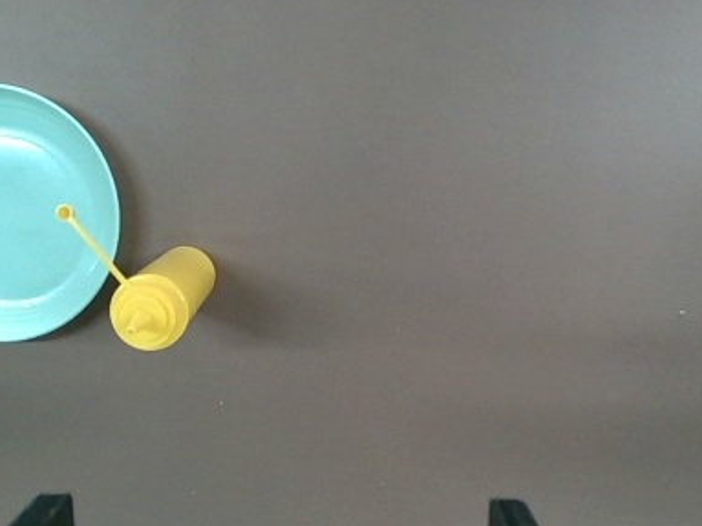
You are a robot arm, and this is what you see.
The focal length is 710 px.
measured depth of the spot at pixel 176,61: 541 mm
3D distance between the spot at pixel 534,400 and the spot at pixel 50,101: 455 mm
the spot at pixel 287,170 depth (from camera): 554 mm
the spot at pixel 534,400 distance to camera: 583 mm
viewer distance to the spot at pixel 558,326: 575 mm
